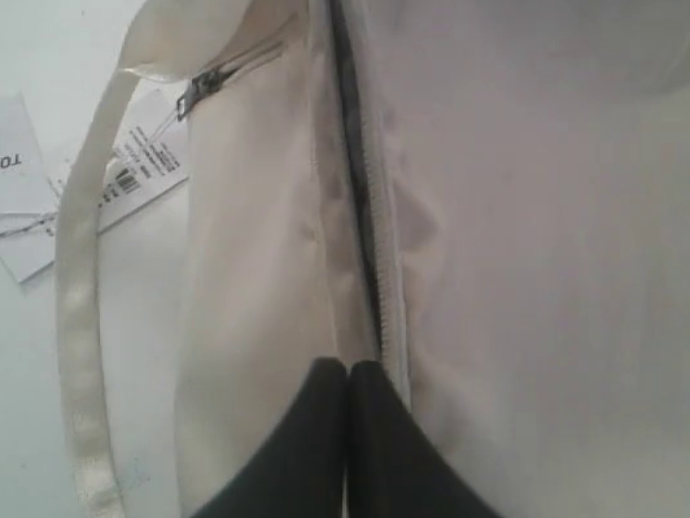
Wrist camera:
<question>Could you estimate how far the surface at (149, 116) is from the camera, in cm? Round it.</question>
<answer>33</answer>
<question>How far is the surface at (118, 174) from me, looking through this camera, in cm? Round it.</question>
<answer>32</answer>
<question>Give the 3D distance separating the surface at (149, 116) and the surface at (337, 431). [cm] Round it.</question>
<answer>28</answer>
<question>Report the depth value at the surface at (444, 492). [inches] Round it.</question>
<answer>3</answer>
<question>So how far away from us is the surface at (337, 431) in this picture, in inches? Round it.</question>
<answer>4</answer>
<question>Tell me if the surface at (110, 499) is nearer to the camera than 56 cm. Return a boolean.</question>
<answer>true</answer>
